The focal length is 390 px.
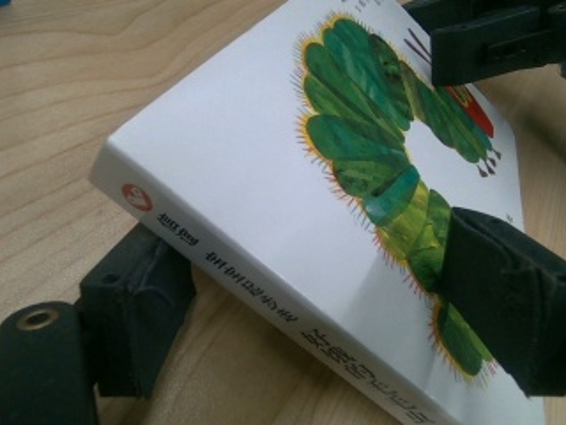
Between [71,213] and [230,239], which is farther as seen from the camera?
[71,213]

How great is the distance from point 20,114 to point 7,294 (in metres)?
0.06

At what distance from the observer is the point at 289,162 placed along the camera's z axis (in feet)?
0.27

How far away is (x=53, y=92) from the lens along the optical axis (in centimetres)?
12.3

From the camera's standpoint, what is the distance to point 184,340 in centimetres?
9.8

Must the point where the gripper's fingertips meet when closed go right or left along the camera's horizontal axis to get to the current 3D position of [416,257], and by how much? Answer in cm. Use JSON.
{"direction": "right", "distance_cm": 2.5}

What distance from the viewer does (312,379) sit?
0.10m

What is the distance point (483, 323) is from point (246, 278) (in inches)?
1.96

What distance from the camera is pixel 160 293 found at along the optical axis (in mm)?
72

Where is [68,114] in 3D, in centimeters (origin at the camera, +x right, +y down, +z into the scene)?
(-6.9, -3.1, 12.1)

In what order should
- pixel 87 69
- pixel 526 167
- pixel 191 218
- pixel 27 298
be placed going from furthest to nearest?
1. pixel 526 167
2. pixel 87 69
3. pixel 27 298
4. pixel 191 218

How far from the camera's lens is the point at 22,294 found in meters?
0.09

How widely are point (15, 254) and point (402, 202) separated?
10.0 centimetres

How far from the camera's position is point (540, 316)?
6.4 cm

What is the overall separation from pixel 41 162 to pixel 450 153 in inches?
5.44

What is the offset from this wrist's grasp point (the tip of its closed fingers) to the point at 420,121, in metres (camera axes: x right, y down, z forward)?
(0.042, -0.041, 0.028)

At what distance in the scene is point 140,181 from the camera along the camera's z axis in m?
0.07

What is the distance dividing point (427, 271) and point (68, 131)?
0.11 m

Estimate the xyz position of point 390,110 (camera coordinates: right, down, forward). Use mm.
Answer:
(35, -34, 127)

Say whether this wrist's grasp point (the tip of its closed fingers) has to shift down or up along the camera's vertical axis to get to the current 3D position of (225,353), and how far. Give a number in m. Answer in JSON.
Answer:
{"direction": "down", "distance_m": 0.029}

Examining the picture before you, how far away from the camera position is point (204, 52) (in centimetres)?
16.4

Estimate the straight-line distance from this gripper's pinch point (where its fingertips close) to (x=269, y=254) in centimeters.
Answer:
4.4

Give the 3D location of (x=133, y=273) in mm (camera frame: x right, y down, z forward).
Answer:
(-26, 11, 66)

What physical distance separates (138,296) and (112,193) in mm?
20

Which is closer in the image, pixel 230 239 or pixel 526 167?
pixel 230 239

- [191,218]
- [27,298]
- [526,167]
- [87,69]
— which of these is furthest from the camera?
[526,167]

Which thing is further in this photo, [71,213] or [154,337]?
[71,213]
